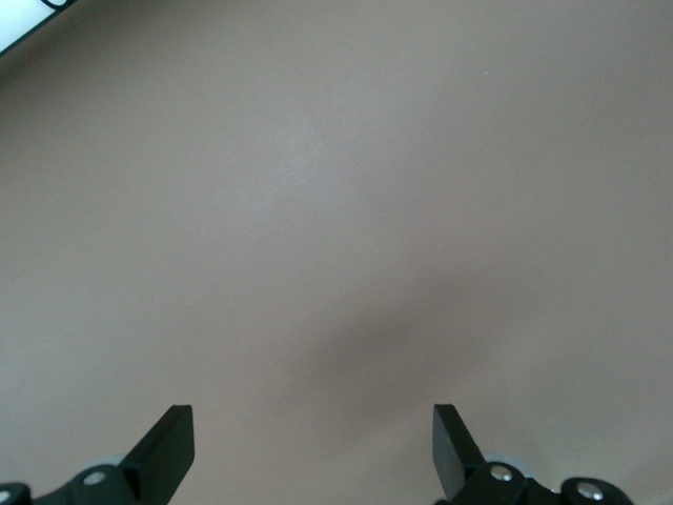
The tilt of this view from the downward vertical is 6 degrees.
